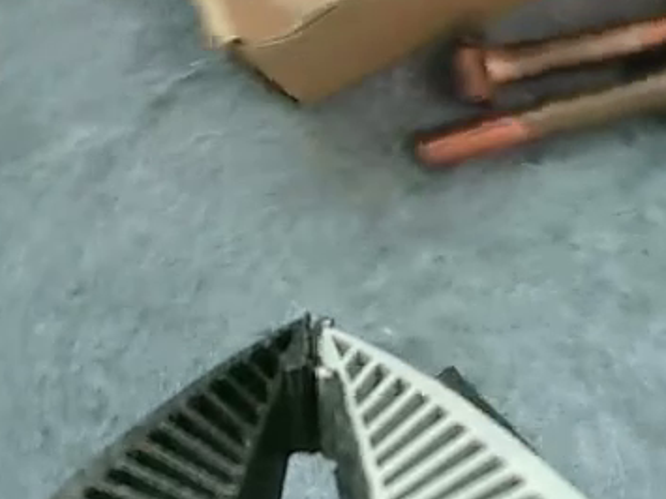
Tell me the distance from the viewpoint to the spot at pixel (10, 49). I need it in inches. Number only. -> 10.4
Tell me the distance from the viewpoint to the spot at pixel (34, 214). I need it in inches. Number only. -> 10.0
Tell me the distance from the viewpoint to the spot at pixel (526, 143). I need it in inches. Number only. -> 8.3
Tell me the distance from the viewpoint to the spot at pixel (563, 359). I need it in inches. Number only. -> 8.1
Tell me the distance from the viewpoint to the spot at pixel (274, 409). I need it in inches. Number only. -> 4.5
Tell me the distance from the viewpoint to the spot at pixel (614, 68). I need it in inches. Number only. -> 8.1
